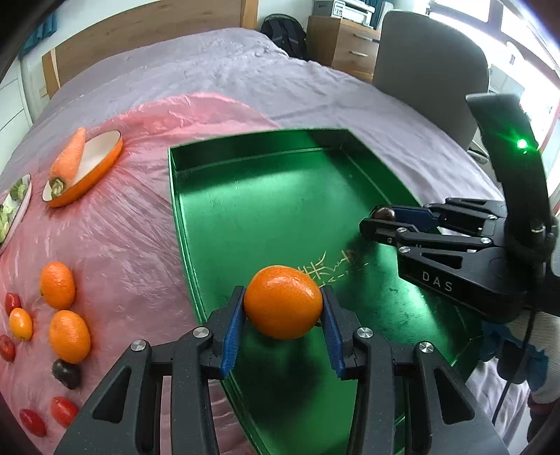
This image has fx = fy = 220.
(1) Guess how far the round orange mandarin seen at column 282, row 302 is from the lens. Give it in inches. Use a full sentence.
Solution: From the viewpoint of this photo, the round orange mandarin seen at column 282, row 302 is 3.8 inches away.
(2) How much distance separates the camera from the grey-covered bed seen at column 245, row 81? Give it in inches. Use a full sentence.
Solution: From where the picture was taken, the grey-covered bed seen at column 245, row 81 is about 17.0 inches away.
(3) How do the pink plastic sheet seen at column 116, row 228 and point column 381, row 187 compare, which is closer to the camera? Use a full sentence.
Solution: Depth-wise, of the pink plastic sheet seen at column 116, row 228 and point column 381, row 187, the nearer is the pink plastic sheet seen at column 116, row 228.
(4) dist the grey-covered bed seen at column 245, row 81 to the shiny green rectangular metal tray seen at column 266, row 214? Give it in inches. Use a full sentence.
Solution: The straight-line distance between the grey-covered bed seen at column 245, row 81 and the shiny green rectangular metal tray seen at column 266, row 214 is 17.7 inches.
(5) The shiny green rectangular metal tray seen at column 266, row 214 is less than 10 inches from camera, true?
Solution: yes
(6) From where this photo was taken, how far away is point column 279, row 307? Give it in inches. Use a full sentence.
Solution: The depth at point column 279, row 307 is 3.8 inches.
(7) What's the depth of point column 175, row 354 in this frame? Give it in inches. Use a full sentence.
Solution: Looking through the camera, point column 175, row 354 is about 2.4 inches away.
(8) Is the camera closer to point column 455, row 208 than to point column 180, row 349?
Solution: no
